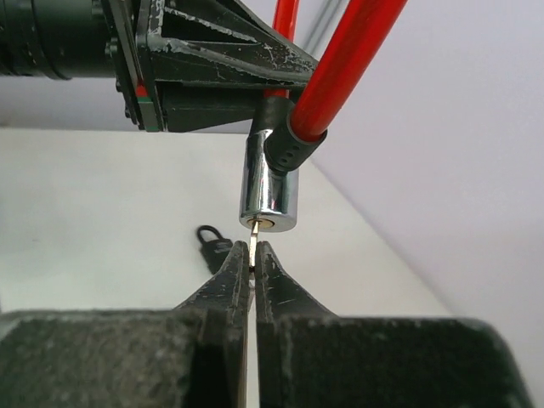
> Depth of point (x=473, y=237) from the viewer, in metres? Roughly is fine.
Its depth is about 0.70 m.
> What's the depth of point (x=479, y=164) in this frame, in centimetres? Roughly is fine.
It's about 68 cm away.
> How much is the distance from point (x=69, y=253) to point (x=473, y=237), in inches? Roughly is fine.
Close to 27 in.
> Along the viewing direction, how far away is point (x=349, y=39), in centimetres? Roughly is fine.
Around 10 cm.
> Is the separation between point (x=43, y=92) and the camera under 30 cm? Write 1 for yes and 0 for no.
0
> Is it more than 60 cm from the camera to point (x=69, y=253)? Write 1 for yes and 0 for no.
0
